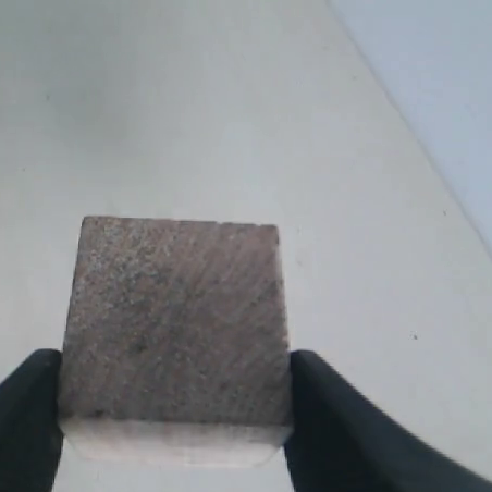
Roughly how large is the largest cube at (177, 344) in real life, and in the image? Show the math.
Real size ≈ 5.0 cm
Edge pixels: (172, 461), (184, 222)
Apparent size = sqrt((184 - 172)^2 + (461 - 222)^2) = 239 px
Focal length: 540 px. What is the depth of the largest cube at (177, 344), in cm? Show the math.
Depth = focal length * real size / apparent size = 540 * 5.0 / 239 = 11.3 cm
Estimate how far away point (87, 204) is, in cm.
29.6
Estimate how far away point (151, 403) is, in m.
0.092
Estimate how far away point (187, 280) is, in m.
0.115
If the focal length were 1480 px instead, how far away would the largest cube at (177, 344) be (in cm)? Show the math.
Depth = focal length * real size / apparent size = 1480 * 5.0 / 239 = 31.0 cm
